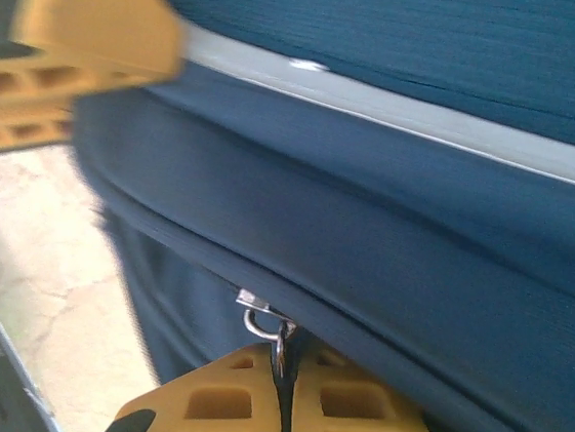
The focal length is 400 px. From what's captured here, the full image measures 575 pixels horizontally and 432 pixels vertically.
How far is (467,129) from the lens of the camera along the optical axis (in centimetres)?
8.1

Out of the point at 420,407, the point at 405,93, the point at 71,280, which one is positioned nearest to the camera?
the point at 420,407

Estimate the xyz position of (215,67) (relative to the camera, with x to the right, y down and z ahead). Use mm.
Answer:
(-19, -38, 104)

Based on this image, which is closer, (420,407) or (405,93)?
(420,407)

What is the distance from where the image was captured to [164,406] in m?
0.064

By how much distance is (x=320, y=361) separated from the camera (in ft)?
0.261

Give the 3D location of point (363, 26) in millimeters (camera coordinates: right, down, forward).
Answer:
(18, -44, 94)

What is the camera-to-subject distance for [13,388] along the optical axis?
10.85 inches

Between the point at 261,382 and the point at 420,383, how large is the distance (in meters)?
0.027

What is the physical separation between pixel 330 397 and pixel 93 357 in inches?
8.73

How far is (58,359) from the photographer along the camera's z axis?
0.261 meters

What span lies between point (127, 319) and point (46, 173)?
0.131 metres

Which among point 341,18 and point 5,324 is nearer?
point 341,18

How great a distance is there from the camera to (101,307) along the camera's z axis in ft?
0.806

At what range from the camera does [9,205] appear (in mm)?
305

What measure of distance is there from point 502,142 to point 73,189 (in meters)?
0.266

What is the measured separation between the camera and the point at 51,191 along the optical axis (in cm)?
28.1

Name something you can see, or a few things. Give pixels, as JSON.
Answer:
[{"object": "bag", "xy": [392, 240]}]
